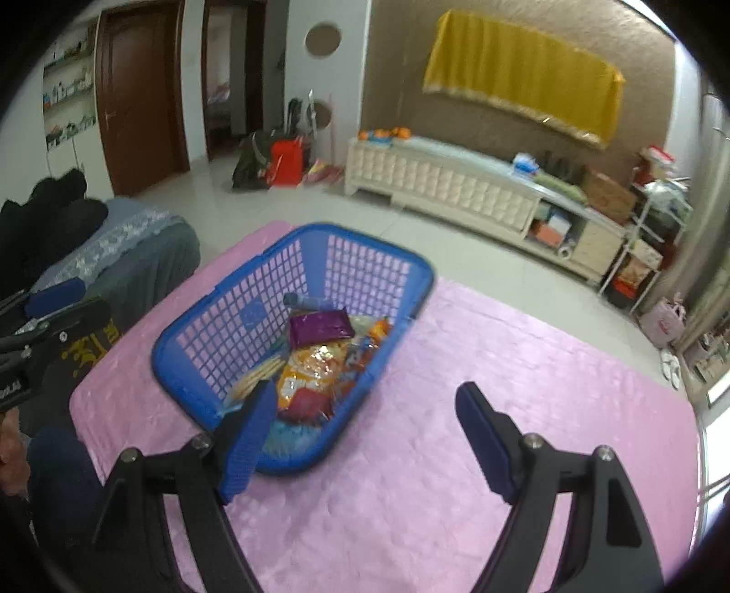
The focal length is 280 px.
| the surface at [558, 210] depth from viewpoint (millimeters) | 1146 |
| the surface at [449, 417] depth from viewpoint (millimeters) | 289 |
| the surface at [449, 538] depth from viewpoint (millimeters) | 192 |
| the surface at [341, 296] depth from viewpoint (millimeters) | 365 |
| the surface at [185, 271] depth from viewpoint (millimeters) | 613 |
